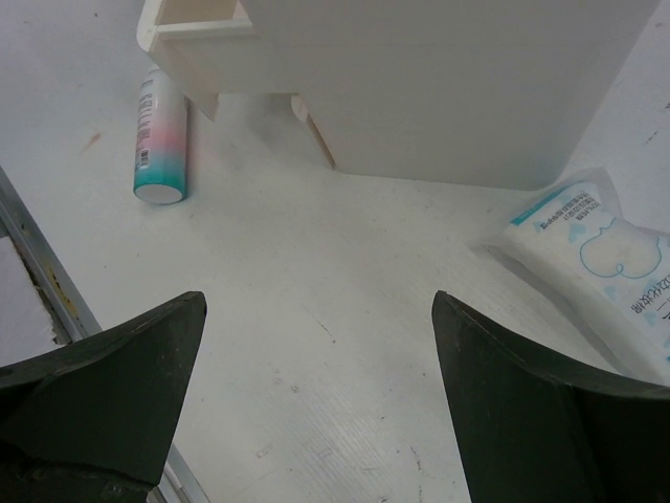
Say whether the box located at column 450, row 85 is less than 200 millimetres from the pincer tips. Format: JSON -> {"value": true}
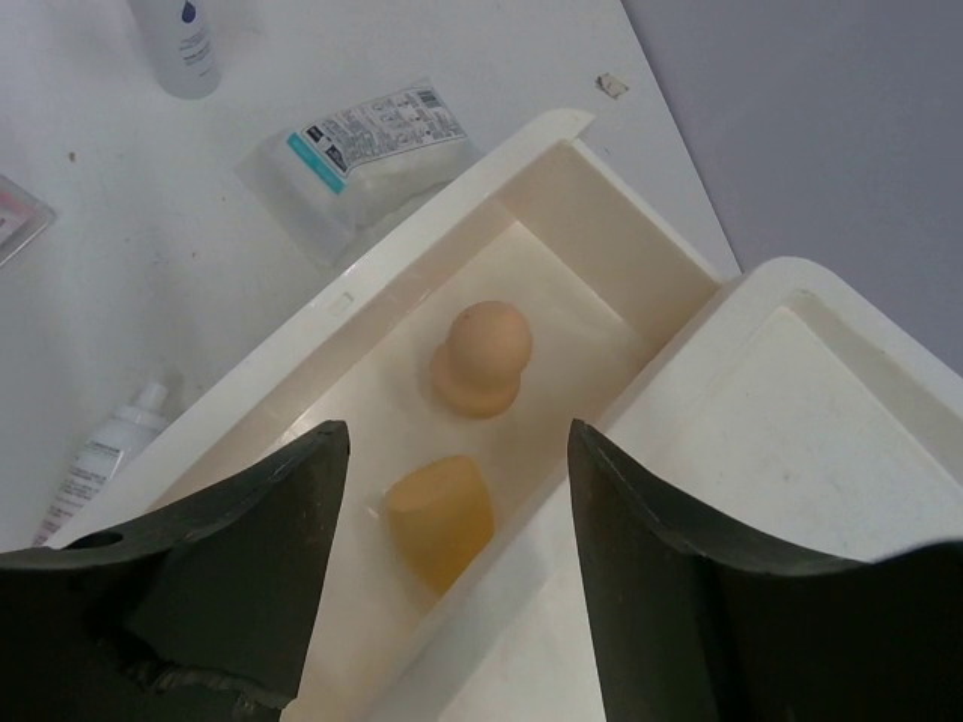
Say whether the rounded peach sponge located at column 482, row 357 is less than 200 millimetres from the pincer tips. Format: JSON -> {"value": true}
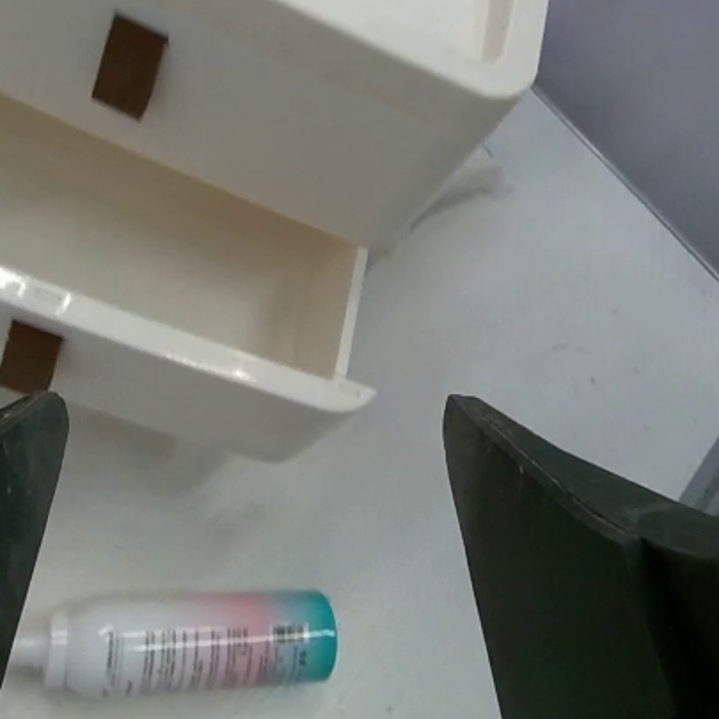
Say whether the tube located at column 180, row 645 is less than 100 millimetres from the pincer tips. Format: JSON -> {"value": false}
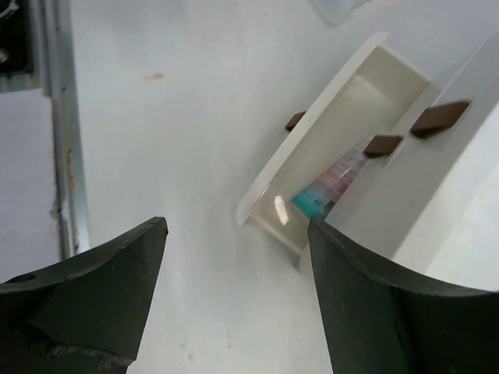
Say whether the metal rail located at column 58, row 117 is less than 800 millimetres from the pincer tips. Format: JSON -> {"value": true}
